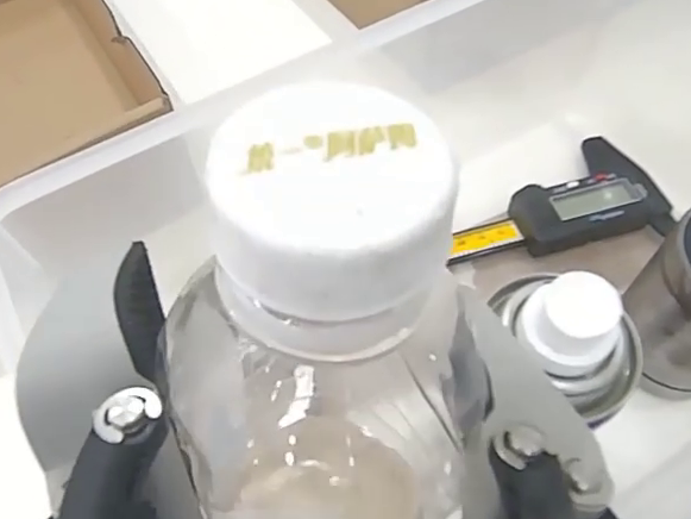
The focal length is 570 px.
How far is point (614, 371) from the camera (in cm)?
13.6
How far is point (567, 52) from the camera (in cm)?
28.2
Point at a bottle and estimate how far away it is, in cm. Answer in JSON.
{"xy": [326, 380], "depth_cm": 9.6}
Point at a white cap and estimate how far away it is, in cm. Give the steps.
Location: (332, 183)
Endpoints: (216, 217), (456, 185)
Span in pixels = √((456 - 216)² + (217 - 185)²) = 242 px
Real span ≈ 3.4 cm
Distance = focal length × real span / span in pixels = 570 × 3.4 / 242 = 8.0 cm
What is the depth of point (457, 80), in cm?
25.7
